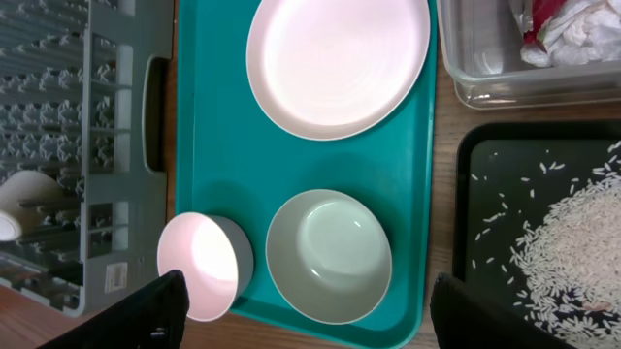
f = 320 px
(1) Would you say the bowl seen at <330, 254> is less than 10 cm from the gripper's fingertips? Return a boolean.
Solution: false
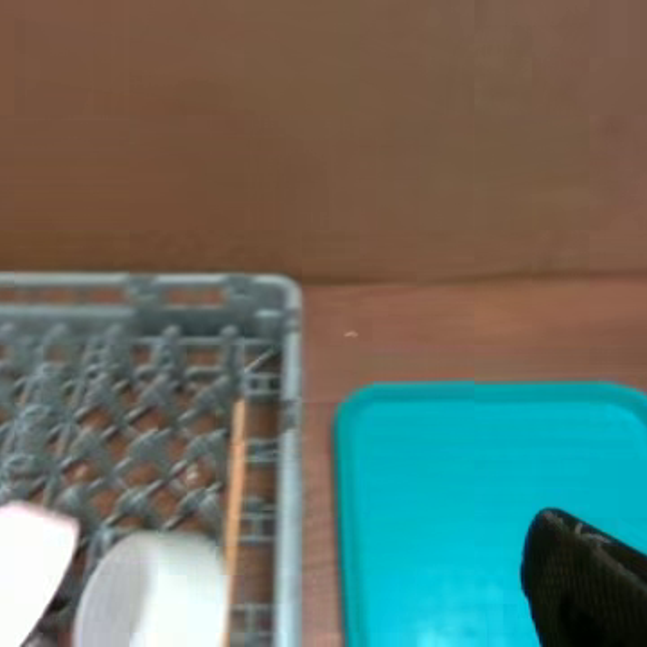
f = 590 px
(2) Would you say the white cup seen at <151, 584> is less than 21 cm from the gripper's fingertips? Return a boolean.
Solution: false
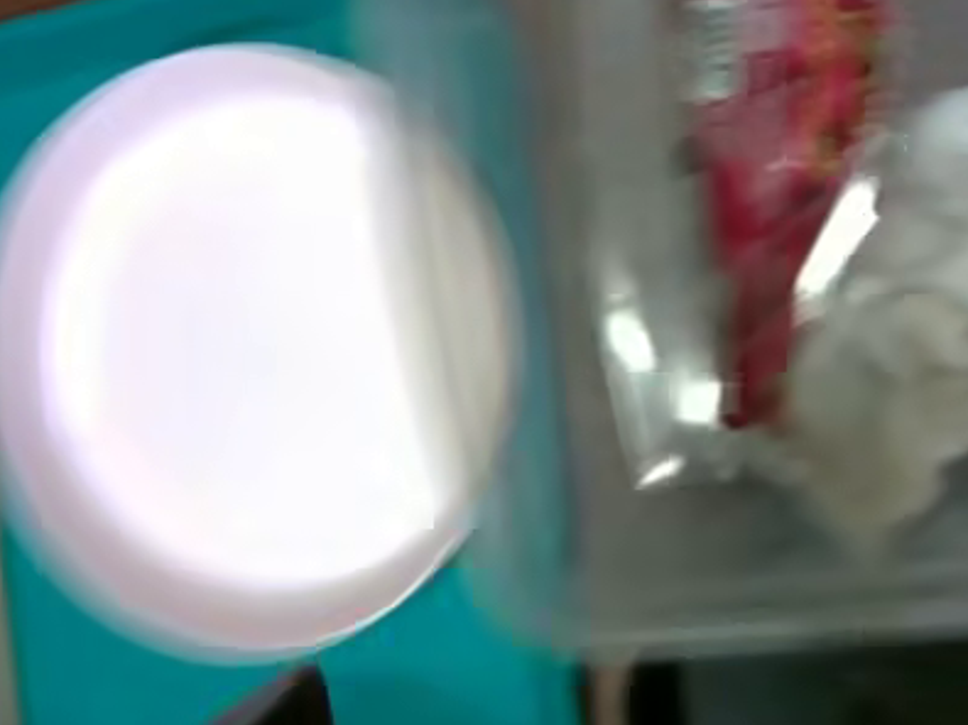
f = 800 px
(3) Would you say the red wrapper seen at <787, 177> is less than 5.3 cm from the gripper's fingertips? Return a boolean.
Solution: false
